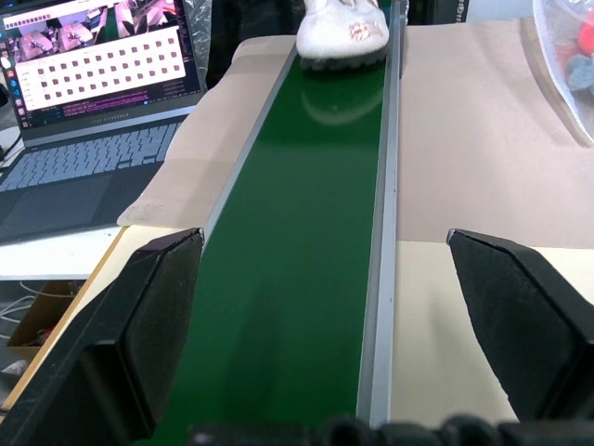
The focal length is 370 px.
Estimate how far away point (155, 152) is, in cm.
51.8
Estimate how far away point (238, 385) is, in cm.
11.9
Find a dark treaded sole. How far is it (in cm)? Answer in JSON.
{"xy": [368, 59], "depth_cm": 27.7}
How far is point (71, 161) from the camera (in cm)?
54.0
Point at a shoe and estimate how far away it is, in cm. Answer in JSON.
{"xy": [343, 32], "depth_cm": 27.1}
